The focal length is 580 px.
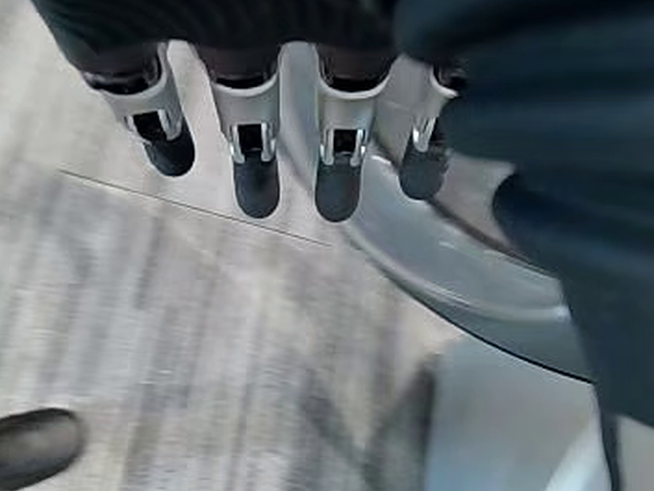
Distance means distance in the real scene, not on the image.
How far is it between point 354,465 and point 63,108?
1.468ft

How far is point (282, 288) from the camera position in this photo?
57.6cm

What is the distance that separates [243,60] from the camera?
125 millimetres

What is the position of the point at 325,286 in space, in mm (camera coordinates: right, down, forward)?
(-2, 42, 590)

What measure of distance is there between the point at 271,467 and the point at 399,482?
12.8 centimetres

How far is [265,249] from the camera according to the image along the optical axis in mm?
584

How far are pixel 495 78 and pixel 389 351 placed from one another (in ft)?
1.77

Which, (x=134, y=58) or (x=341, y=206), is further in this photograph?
(x=341, y=206)

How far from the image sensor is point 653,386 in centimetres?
6.7

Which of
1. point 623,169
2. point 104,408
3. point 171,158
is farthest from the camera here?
point 104,408

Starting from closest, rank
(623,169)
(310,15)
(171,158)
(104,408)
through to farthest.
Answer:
(623,169), (310,15), (171,158), (104,408)

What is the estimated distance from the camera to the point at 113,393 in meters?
0.51

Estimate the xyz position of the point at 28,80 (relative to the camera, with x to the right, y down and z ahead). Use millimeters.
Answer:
(-290, -159, 570)

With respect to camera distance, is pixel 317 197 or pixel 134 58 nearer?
pixel 134 58

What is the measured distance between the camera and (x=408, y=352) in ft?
1.95

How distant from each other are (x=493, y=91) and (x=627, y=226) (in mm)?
21

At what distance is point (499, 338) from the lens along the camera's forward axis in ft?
1.00

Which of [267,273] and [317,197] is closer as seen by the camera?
[317,197]

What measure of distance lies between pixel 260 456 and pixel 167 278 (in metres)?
0.19

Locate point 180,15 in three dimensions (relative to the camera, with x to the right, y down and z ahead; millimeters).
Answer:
(-22, -34, 87)

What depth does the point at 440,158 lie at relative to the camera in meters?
0.18

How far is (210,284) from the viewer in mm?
558

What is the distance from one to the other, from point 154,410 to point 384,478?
0.748 feet
